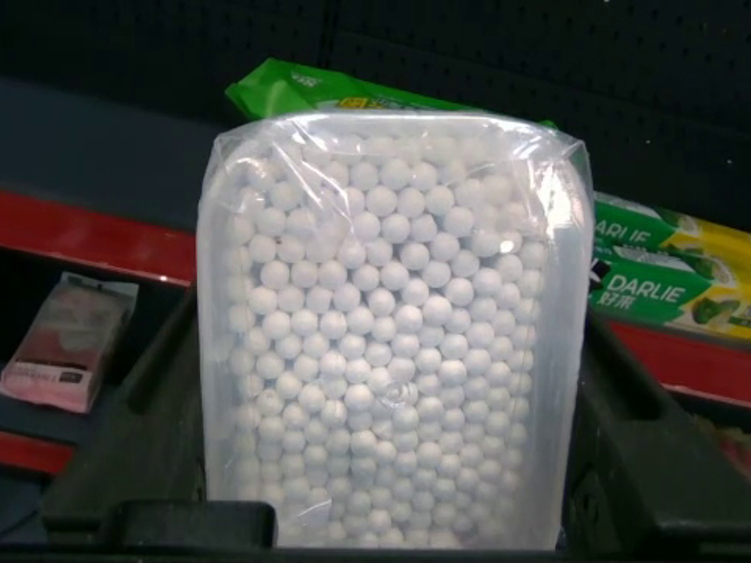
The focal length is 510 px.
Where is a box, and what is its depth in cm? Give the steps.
Location: (687, 291)
Opposite edges: (702, 330), (715, 256)
Apparent size = √((715 - 702)² + (330 - 256)²) = 75 px
Actual size ≈ 5.6 cm
Distance = focal length × actual size / apparent size = 510 × 5.6 / 75 = 38.1 cm
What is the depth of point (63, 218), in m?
0.350
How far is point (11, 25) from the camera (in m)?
0.571
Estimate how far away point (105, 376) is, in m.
0.728
